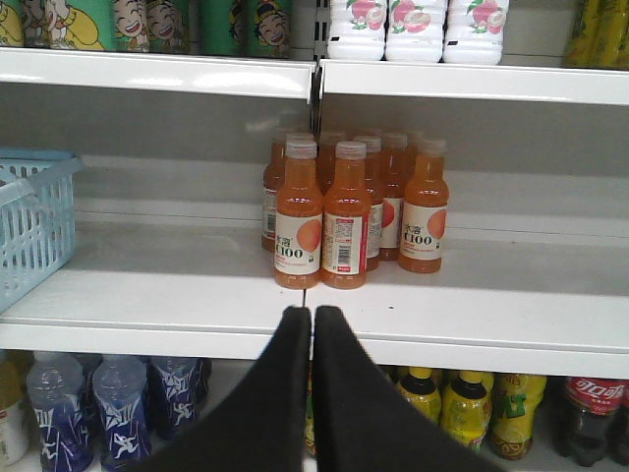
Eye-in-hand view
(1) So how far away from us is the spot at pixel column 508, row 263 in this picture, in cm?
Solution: 78.0 cm
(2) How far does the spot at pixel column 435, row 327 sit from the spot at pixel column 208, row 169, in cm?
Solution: 47.7 cm
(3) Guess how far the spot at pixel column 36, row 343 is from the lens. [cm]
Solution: 55.8 cm
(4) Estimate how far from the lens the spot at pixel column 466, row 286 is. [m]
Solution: 0.692 m
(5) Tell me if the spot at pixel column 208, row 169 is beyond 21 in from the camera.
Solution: Yes
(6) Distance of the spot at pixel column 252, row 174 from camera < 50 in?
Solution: Yes
